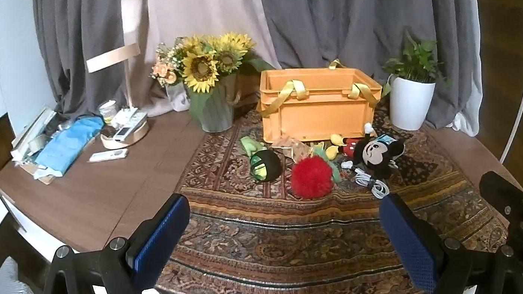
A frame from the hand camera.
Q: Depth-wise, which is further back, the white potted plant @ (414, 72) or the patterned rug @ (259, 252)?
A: Farther: the white potted plant
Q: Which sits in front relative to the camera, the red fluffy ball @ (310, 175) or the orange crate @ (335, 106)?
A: Looks like the red fluffy ball.
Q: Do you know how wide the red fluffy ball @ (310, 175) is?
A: Around 7.2 cm, I'd say.
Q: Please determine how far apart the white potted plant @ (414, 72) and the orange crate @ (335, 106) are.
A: Approximately 26.0 cm.
